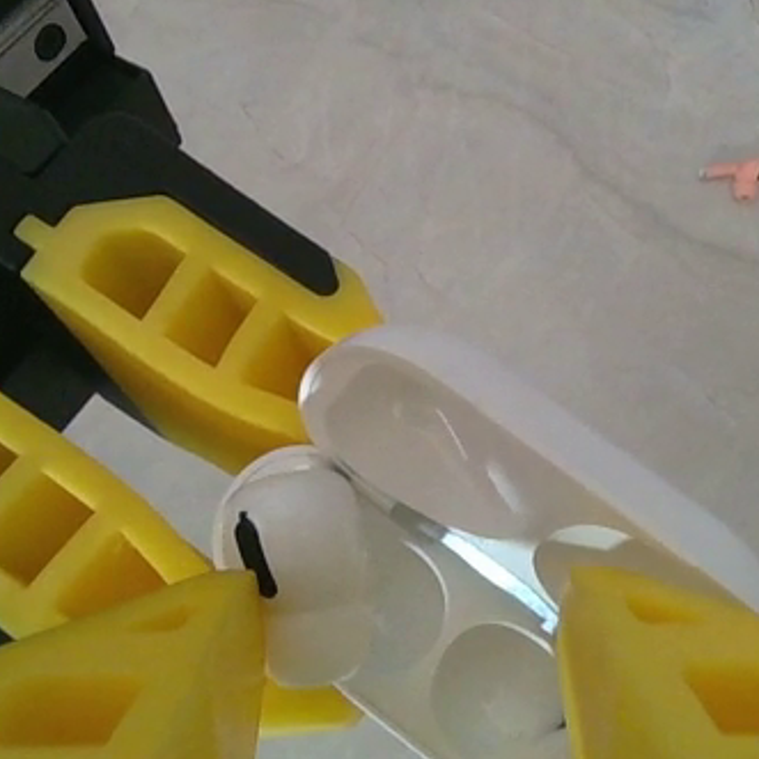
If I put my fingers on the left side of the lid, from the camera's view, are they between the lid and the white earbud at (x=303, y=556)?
yes
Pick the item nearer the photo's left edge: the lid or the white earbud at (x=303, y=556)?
the white earbud
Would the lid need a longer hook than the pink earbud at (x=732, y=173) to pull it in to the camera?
no
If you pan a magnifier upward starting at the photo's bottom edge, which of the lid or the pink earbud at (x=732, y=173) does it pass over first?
the lid
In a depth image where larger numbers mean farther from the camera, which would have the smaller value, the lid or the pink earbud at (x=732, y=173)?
the lid
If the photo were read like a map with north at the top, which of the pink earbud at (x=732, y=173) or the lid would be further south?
the lid
